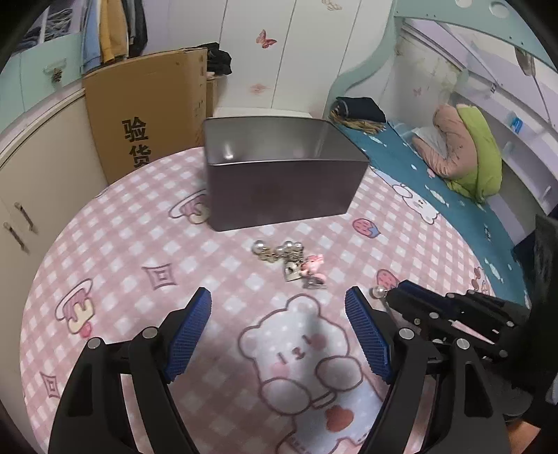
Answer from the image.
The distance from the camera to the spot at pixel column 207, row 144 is 6 in.
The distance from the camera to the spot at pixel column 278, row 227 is 8 in.
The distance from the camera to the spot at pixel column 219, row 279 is 6 in.
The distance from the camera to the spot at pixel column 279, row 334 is 5 in.
